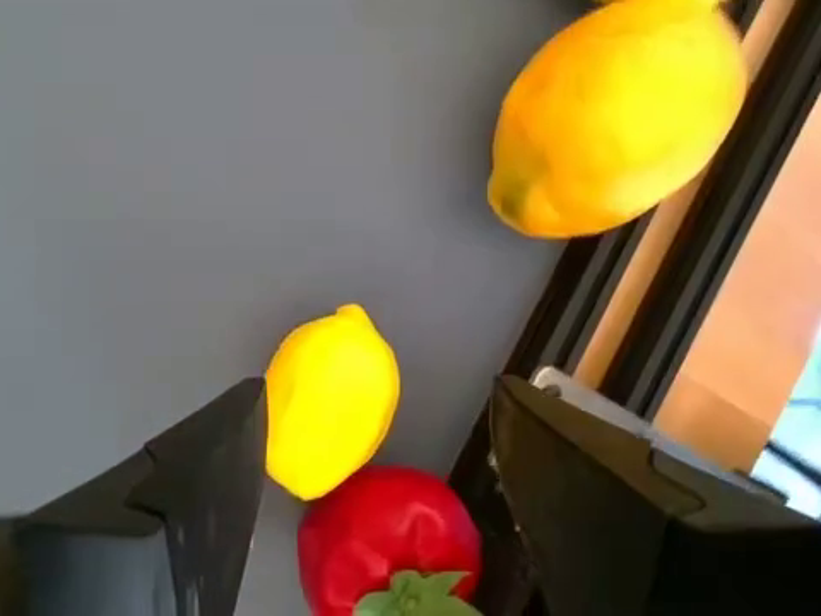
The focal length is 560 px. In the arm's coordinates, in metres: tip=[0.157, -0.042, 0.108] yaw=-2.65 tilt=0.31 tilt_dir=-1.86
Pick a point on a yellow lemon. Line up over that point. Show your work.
Yellow lemon: at (332, 373)
Going straight down, the gripper lands at: (294, 310)
Offset right in the picture ≈ 0.007 m
Offset up in the picture ≈ -0.016 m
Picture right, in the arm's axes = (cos(yaw), sin(yaw)) = (cos(-2.65), sin(-2.65)) = (-0.882, -0.472)
Picture up, in the arm's axes = (-sin(yaw), cos(yaw)) = (0.472, -0.882)
Move = offset right × picture right + offset up × picture up = 0.007 × (-0.882, -0.472) + (-0.016) × (0.472, -0.882) = (-0.014, 0.011) m
Target = tip + move = (0.157, -0.042) + (-0.014, 0.011) = (0.143, -0.031) m
Length of the move = √((-0.014)² + 0.011²) = 0.018 m
Lined up to begin with (within 0.02 m)? 0.018 < 0.02, so yes
